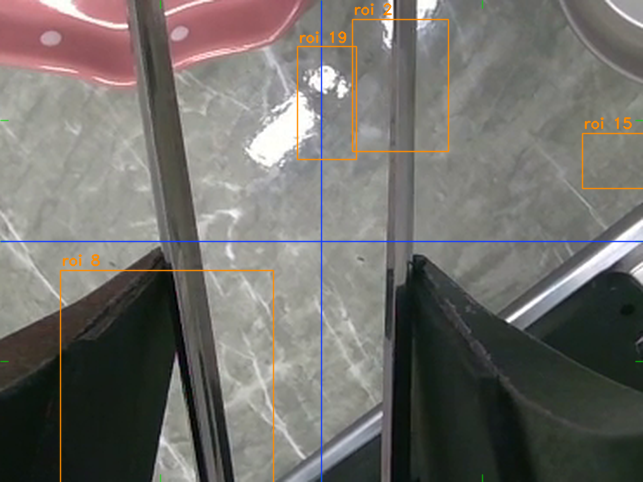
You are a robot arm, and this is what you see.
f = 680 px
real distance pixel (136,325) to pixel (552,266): 21.9 cm.
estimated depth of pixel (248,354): 31.6 cm.
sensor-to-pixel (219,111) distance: 25.2 cm.
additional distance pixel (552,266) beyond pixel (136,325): 17.7 cm.
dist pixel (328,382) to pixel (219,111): 14.2 cm.
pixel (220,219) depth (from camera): 27.8 cm.
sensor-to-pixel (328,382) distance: 32.5 cm.
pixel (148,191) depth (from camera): 27.1 cm.
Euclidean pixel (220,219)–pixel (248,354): 7.2 cm.
